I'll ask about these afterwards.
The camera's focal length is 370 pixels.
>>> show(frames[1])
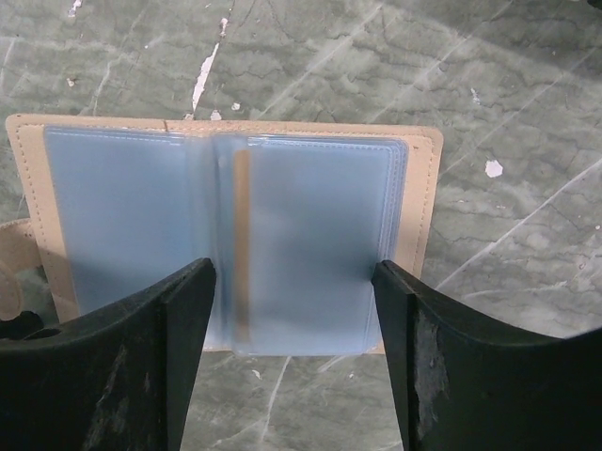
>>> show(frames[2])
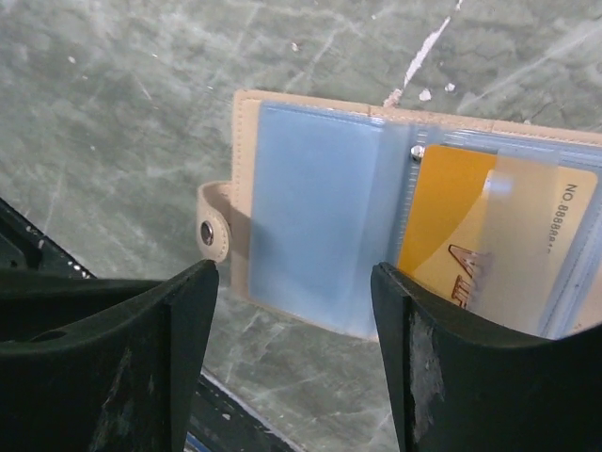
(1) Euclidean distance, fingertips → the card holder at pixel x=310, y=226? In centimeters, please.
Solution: 1.9 centimeters.
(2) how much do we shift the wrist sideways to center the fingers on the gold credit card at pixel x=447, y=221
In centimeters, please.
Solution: Right 5.4 centimeters.
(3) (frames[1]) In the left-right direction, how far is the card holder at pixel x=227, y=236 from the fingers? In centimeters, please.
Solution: Left 3.0 centimeters.
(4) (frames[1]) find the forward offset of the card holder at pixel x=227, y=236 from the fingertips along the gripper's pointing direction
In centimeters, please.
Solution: 0.9 centimeters.
